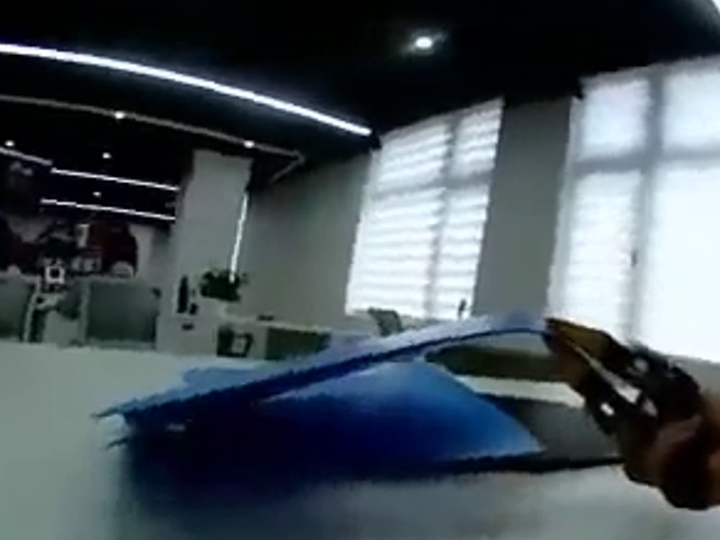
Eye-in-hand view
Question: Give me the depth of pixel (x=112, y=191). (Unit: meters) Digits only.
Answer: 6.10

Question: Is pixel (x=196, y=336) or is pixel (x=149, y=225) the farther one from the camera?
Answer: pixel (x=149, y=225)

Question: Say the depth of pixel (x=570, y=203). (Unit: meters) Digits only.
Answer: 3.03

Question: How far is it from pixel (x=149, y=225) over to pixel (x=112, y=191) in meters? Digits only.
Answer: 0.69

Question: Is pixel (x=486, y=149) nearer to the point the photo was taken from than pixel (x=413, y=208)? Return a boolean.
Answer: true

